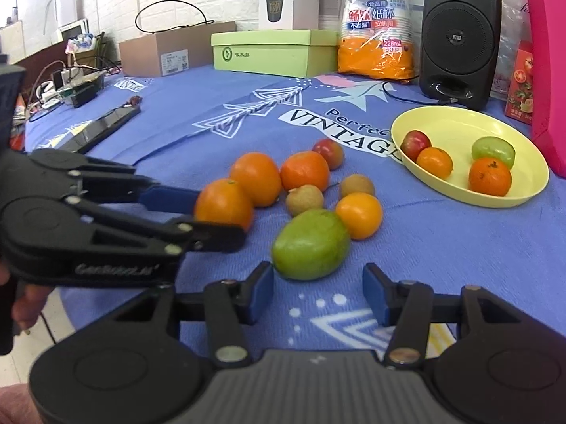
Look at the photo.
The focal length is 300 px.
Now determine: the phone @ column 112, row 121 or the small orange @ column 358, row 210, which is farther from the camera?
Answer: The phone lies farther out.
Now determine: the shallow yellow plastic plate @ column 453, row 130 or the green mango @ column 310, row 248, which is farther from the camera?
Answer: The shallow yellow plastic plate lies farther out.
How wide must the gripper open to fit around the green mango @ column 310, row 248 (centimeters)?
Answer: Maybe 4.6 cm.
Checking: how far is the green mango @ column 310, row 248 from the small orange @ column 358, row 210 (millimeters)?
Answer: Somewhere around 52 mm.
